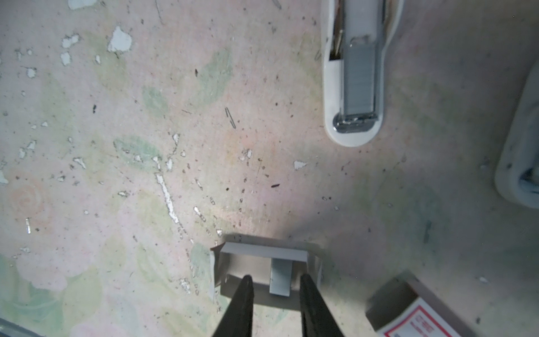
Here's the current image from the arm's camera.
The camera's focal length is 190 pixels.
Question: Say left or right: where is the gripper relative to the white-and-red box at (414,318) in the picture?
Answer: left

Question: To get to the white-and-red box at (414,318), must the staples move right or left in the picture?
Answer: right

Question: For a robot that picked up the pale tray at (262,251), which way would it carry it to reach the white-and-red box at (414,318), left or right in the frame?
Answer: right

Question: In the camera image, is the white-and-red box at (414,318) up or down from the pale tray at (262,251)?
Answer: down

